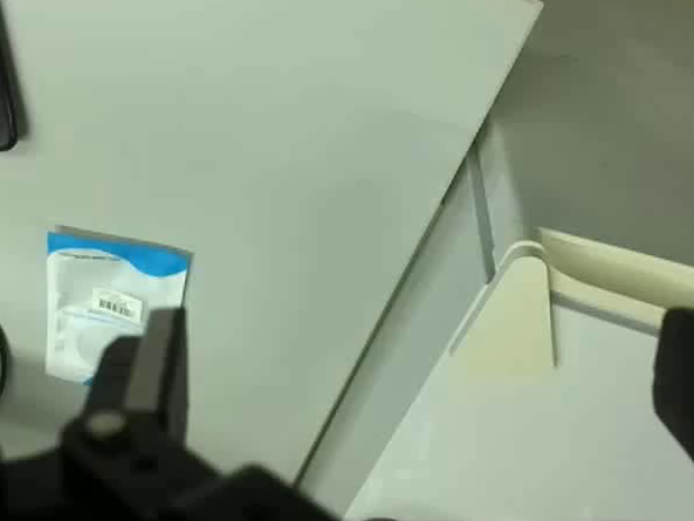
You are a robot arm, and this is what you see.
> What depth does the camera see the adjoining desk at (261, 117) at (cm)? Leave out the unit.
73.6
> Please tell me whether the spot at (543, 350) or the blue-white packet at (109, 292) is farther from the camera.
blue-white packet at (109, 292)
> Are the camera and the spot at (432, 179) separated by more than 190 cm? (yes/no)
No.
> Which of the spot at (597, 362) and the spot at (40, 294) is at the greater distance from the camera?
spot at (40, 294)
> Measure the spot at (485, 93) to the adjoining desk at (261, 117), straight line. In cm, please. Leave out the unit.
18.8
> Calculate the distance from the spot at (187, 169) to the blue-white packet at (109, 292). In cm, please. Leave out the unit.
17.8
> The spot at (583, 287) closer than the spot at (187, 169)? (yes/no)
Yes.
